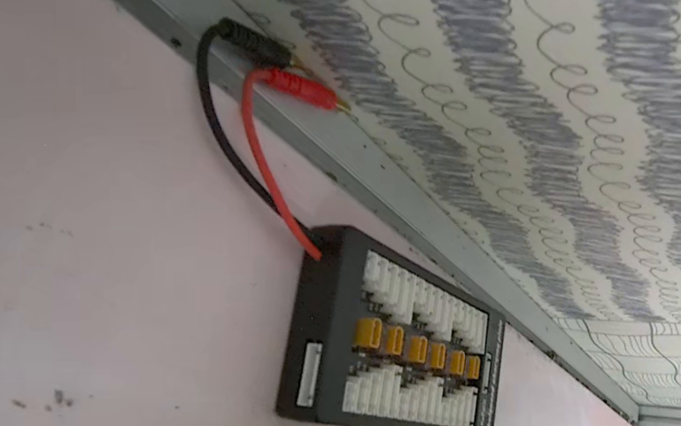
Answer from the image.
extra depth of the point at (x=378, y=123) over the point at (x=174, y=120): 8.2cm
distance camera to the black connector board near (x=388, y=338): 23.7cm
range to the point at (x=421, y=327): 26.7cm
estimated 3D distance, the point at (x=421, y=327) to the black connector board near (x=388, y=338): 3.5cm
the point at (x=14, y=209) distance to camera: 16.7cm
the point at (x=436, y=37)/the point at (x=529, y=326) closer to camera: the point at (x=436, y=37)
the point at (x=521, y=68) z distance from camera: 21.9cm
